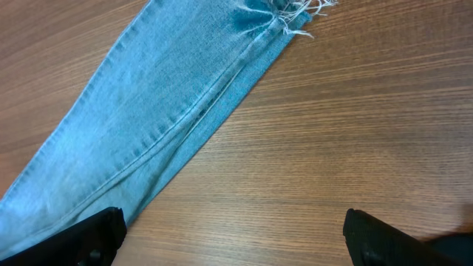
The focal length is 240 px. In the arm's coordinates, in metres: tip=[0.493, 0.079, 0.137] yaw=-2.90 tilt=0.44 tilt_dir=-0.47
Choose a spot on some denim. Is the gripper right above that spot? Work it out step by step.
Denim: at (194, 51)
Where the gripper would land: (285, 148)
Gap right in the picture ~ -0.094 m
Gap up in the picture ~ 0.094 m
Picture right, in the arm's axes = (cos(yaw), sin(yaw)) = (cos(-2.90), sin(-2.90)) = (-0.971, -0.239)
Picture up, in the arm's axes = (-sin(yaw), cos(yaw)) = (0.239, -0.971)
Move = gap right * picture right + gap up * picture up = -0.094 * (-0.971, -0.239) + 0.094 * (0.239, -0.971) = (0.114, -0.069) m
Target = tip + move = (0.493, 0.079) + (0.114, -0.069) = (0.607, 0.010) m
Length of the move = sqrt(0.114**2 + (-0.069)**2) = 0.133 m
Lined up (within 0.02 m)? 0.133 >= 0.02, so no
